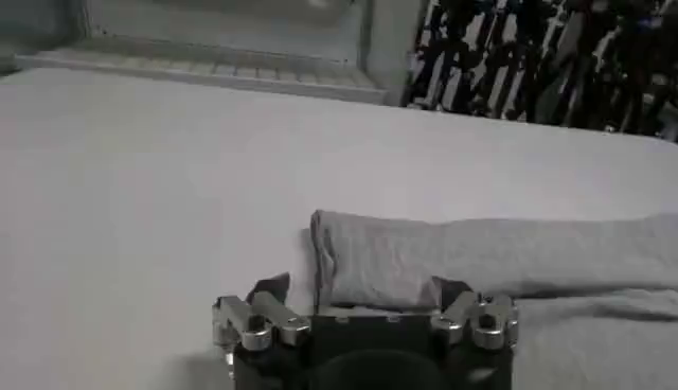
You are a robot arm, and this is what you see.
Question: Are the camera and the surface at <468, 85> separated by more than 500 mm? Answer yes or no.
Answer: Yes

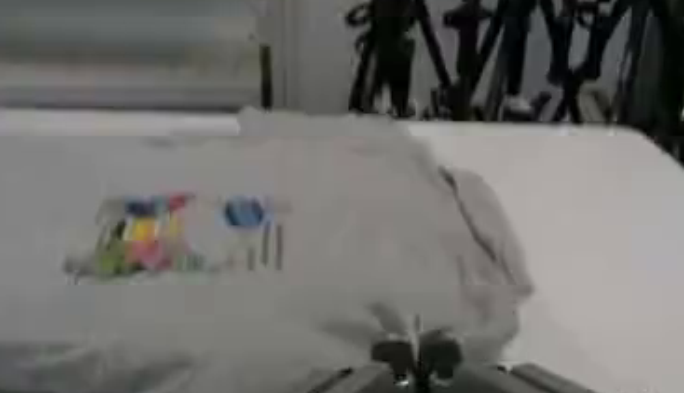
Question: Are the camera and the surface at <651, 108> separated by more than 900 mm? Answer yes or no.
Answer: Yes

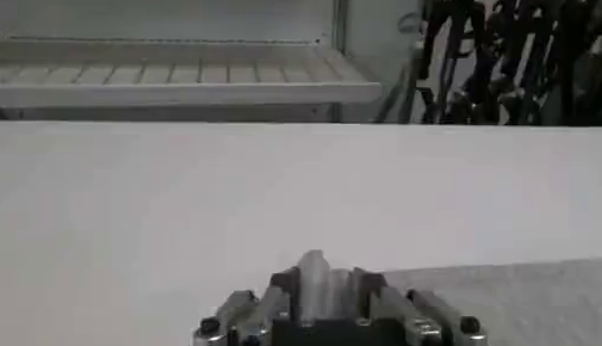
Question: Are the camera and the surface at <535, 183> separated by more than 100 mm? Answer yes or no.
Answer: Yes

